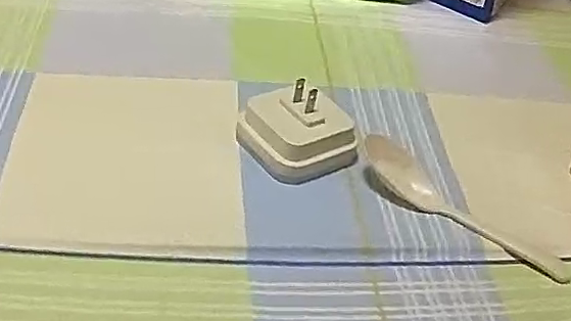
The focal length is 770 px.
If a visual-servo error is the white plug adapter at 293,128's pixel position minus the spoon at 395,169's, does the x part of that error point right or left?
left
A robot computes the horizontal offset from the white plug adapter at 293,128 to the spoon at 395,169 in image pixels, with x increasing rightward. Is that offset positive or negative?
positive
